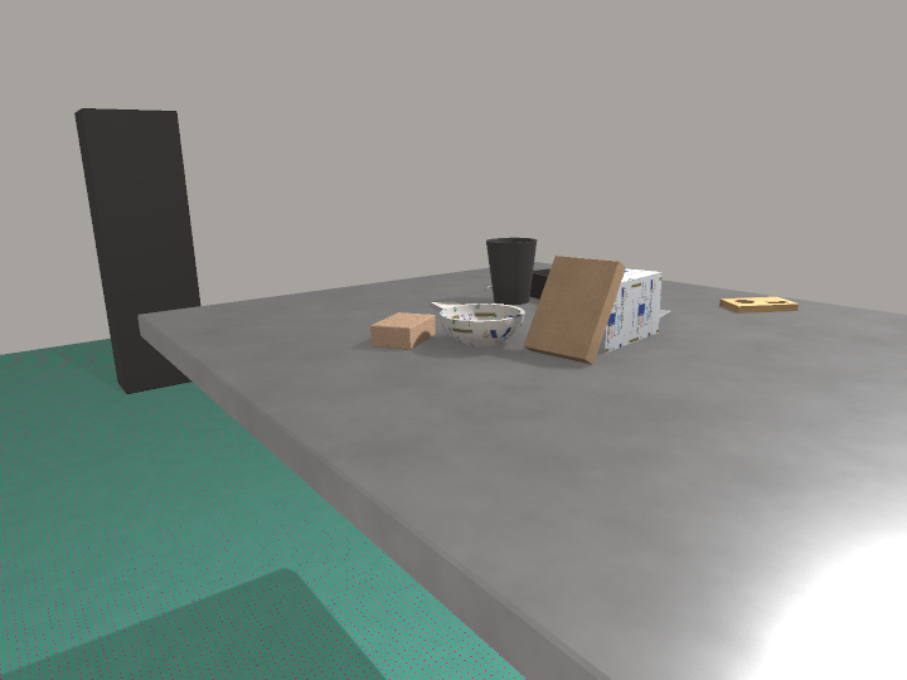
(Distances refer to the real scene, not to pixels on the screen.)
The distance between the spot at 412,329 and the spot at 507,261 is 9 inches.
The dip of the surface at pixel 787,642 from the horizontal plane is 0 deg.
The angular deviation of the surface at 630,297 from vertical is 0 deg.
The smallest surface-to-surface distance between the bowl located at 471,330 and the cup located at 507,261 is 6 inches.
